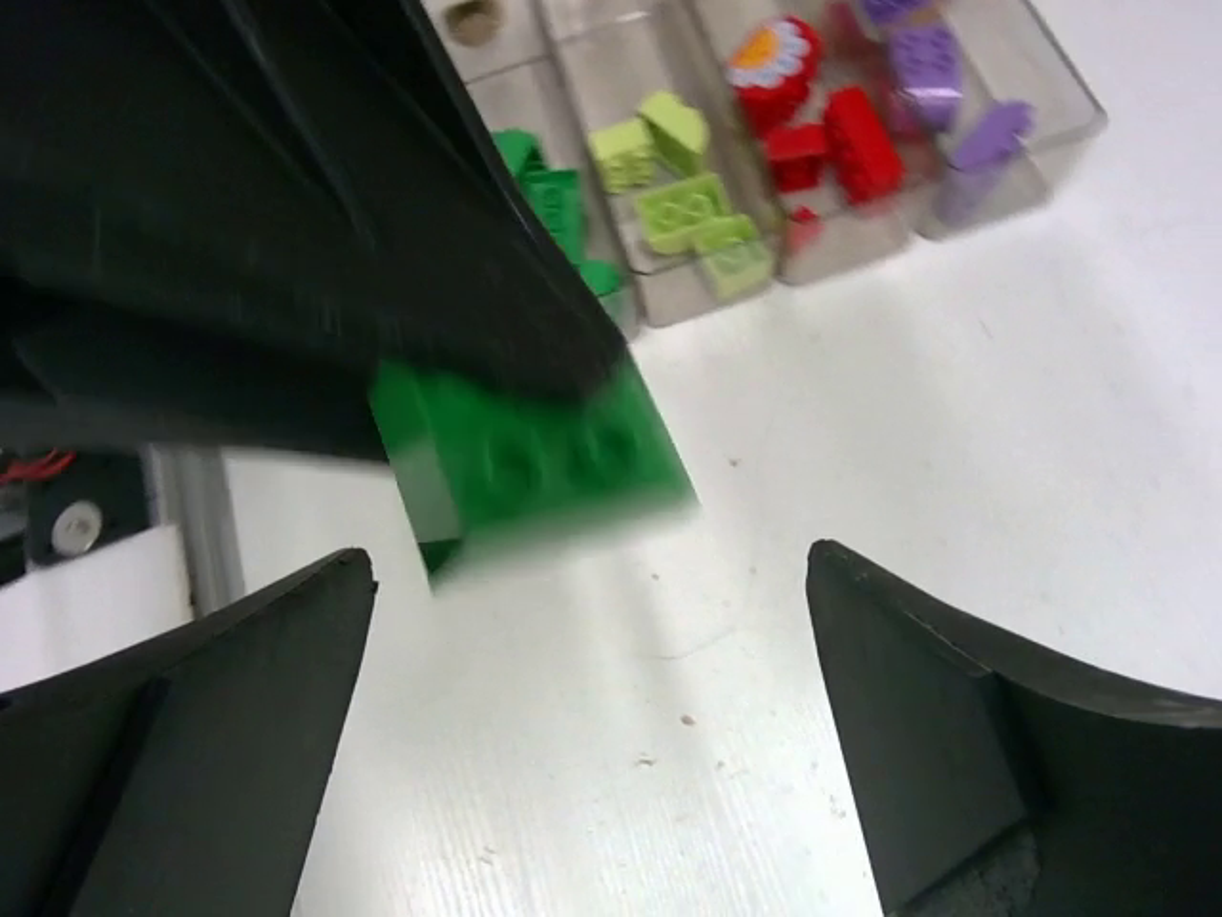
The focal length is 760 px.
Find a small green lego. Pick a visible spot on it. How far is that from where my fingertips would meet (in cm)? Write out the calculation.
Where the fingertips would meet: at (588, 561), depth ≈ 14.9 cm
Small green lego: at (676, 125), depth ≈ 41.8 cm
Forward = object depth - fingertip depth = 41.8 - 14.9 = 26.9 cm
Right of the fingertips ≈ 4.0 cm
Down from the fingertips ≈ -20.7 cm
Straight-line distance = sqrt(forward^2 + right^2 + down^2) = sqrt(26.9^2 + 4.0^2 + (-20.7)^2) = 34.2 cm
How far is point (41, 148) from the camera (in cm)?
7.0
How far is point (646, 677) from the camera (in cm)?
36.6
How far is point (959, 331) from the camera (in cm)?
39.5
